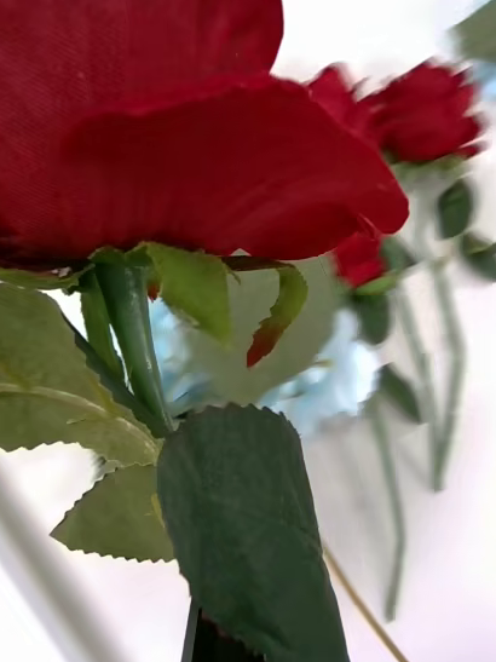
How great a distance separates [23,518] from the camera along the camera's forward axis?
298 millimetres

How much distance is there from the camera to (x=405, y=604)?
348 millimetres

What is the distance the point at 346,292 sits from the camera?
0.322m

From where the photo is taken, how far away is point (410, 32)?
38.5 cm

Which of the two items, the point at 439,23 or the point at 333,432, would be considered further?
the point at 439,23

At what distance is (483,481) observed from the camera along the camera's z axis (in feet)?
1.213

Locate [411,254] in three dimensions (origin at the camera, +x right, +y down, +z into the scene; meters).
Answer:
(0.128, -0.060, 0.369)

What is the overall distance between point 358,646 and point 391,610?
3.5 centimetres

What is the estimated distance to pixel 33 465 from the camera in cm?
30.2

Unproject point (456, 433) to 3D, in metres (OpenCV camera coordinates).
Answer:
(0.164, 0.081, 0.367)

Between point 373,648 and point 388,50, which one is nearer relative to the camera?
point 373,648

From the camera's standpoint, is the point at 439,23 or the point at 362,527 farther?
the point at 439,23

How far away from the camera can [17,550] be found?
0.296 meters

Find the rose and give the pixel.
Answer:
[128,105]

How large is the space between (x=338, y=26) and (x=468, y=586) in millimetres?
452

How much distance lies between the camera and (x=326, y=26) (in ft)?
1.211

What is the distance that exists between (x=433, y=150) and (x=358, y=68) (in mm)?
103

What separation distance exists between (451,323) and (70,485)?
303mm
